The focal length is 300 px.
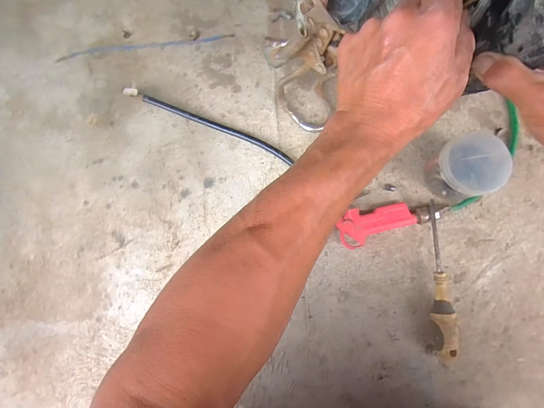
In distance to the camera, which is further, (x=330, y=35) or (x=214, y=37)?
(x=214, y=37)

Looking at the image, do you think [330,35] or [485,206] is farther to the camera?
[485,206]

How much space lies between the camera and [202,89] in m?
0.497

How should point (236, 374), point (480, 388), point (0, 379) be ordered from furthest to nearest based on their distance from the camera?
point (0, 379)
point (480, 388)
point (236, 374)

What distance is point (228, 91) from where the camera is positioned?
1.618ft

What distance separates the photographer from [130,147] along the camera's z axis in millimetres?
482

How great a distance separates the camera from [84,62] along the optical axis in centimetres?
51.3

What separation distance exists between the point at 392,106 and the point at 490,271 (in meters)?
0.360

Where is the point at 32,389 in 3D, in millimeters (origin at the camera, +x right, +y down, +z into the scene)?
(-379, 293, 479)

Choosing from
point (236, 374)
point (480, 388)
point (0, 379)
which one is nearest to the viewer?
point (236, 374)

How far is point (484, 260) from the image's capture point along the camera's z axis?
43.9 centimetres

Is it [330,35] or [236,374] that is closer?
[236,374]

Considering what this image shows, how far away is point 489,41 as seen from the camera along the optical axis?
0.260 m

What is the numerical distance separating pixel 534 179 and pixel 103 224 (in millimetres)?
652

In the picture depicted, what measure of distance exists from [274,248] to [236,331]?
2.10 inches

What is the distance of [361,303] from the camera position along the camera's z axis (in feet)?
1.444

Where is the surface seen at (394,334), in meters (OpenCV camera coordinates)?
(0.177, 0.189, 0.436)

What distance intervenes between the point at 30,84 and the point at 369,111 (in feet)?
1.877

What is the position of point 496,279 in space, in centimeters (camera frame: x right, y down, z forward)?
(32.4, 10.9, 43.6)

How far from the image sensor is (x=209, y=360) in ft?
0.548

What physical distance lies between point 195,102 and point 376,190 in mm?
319

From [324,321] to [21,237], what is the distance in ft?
1.594

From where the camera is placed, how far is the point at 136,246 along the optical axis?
17.98 inches
